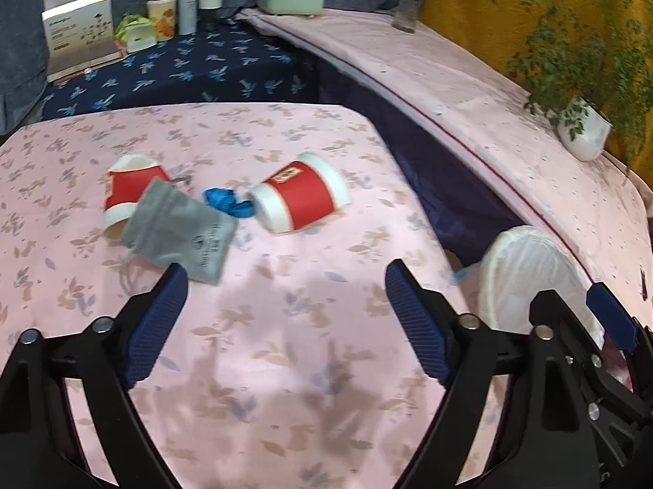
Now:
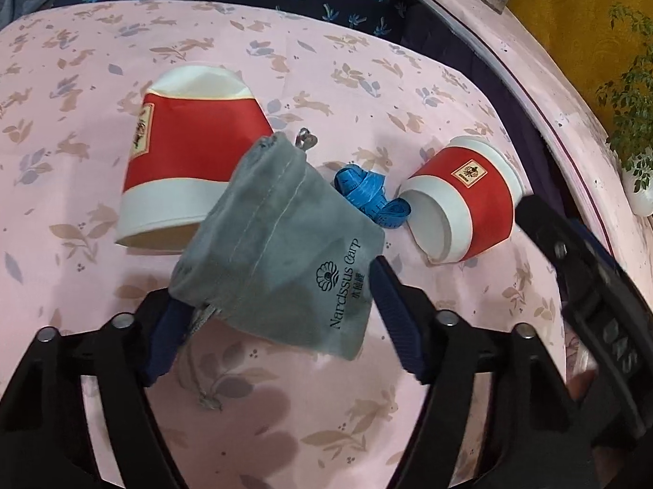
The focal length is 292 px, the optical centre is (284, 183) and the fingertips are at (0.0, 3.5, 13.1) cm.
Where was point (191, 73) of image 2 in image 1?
[126, 159]
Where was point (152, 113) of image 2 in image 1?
[113, 180]
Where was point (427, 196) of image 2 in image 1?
[252, 194]
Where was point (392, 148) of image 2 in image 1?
[253, 175]
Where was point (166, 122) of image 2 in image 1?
[120, 184]
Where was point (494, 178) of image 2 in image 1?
[308, 173]
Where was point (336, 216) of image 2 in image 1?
[197, 212]
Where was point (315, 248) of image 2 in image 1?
[186, 225]
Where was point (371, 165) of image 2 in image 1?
[235, 187]
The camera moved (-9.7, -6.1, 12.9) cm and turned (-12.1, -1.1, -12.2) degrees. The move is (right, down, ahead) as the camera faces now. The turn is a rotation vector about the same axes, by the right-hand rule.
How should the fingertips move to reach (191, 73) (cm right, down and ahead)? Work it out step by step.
Same point in image 1: (126, 159)
Lens distortion: too large to triangulate
Depth by eye: about 13.0 cm
Right of the camera: about -4.5 cm
Down from the camera: about -5.4 cm
From the fingertips = (right, down, depth) - fingertips = (-4.5, -5.4, 13.0) - (0.0, 3.5, 13.1) = (-4.5, -8.9, -0.1) cm
Would closing now pinch that exact spot? no
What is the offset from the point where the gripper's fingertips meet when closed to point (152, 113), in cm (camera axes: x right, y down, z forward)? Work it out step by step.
Same point in image 1: (113, 180)
Lens distortion: too large to triangulate
Depth by eye: about 11.9 cm
Right of the camera: about -5.9 cm
Down from the camera: about -3.1 cm
From the fingertips = (right, down, depth) - fingertips = (-5.9, -3.1, 11.9) - (0.0, 3.5, 13.1) = (-5.9, -6.6, -1.2) cm
Would closing now pinch that exact spot? no
